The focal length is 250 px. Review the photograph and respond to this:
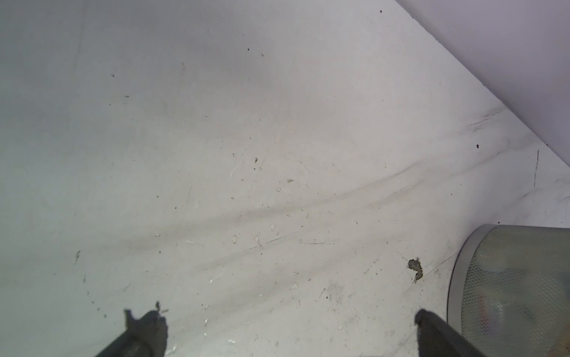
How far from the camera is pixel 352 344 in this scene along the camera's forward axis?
9.78 inches

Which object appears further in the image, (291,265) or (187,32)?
(291,265)

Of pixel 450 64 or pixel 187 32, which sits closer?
pixel 187 32

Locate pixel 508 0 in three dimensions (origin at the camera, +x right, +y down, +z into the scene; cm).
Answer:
(25.9, -19.2, 28.5)

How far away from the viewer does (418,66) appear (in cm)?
30.3

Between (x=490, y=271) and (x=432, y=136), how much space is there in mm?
172

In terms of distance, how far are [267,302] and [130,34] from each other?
0.208 meters

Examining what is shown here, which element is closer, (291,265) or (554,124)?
(291,265)

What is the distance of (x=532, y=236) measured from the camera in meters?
0.300

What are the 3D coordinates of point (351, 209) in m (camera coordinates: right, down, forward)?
(0.067, 0.030, 0.252)

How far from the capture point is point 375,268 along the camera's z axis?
0.868ft

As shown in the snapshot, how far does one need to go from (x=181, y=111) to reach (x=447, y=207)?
0.330 metres

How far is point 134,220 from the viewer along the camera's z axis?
0.170 meters

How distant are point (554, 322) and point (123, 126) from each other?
423 millimetres

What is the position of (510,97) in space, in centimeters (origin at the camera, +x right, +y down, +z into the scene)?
(38.6, -12.8, 42.0)

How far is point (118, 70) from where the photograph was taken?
168mm

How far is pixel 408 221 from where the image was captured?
0.948ft

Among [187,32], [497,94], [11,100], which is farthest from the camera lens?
[497,94]

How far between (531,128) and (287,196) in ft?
1.823

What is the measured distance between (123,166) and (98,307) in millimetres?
83

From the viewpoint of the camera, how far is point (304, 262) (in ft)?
0.741

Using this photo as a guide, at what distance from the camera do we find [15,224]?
14.5cm

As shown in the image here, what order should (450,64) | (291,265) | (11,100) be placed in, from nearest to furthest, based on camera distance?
1. (11,100)
2. (291,265)
3. (450,64)
